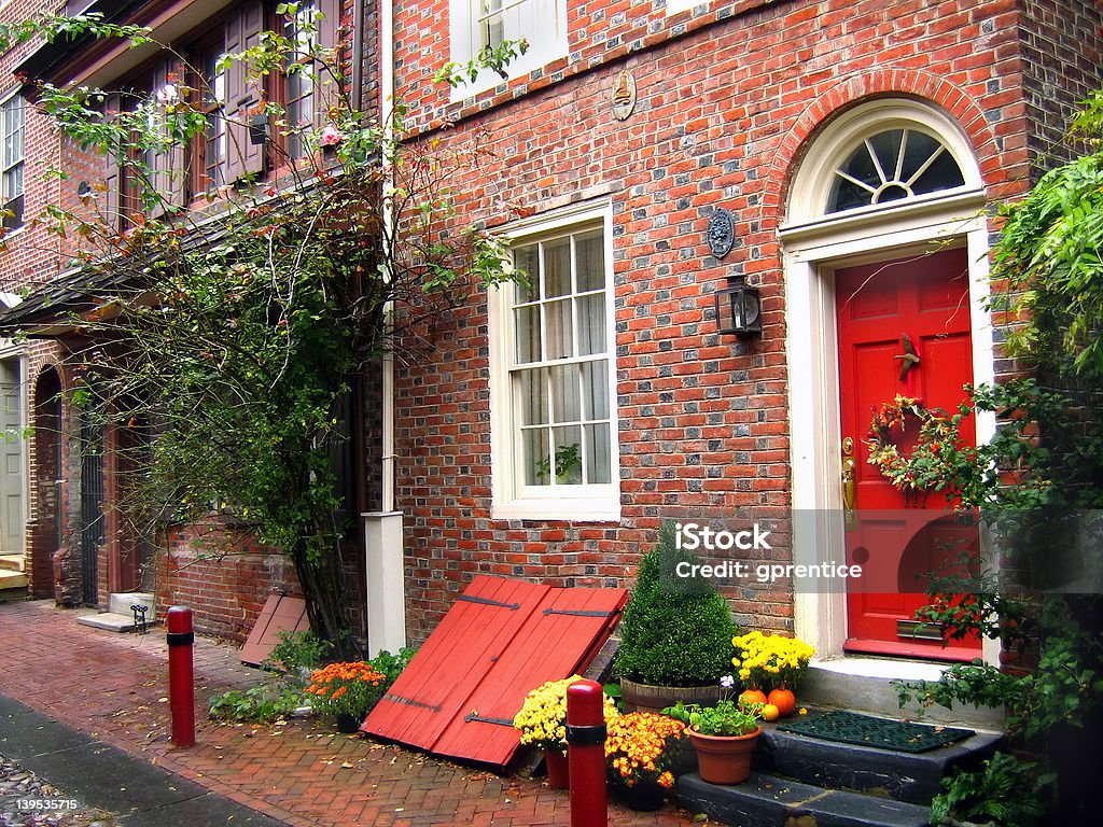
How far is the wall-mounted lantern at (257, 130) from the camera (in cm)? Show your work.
Edges: (257, 113), (258, 145)
True size ≈ 28.2 cm
Size in the image = √((258 − 257)² + (145 − 113)²) = 32 px
Focal length ≈ 1030 px
Depth = focal length × true size / size in the image = 1030 × 28.2 / 32 = 907.7 cm
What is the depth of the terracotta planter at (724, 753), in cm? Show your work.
Edges: (688, 734), (760, 734)
True size ≈ 35.7 cm
Size in the image = 760 − 688 = 72 px
Depth = focal length × true size / size in the image = 1030 × 35.7 / 72 = 510.7 cm
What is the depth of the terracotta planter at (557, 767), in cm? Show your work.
Edges: (554, 748), (559, 789)
True size ≈ 22.3 cm
Size in the image = √((559 − 554)² + (789 − 748)²) = 41 px
Depth = focal length × true size / size in the image = 1030 × 22.3 / 41 = 560.2 cm
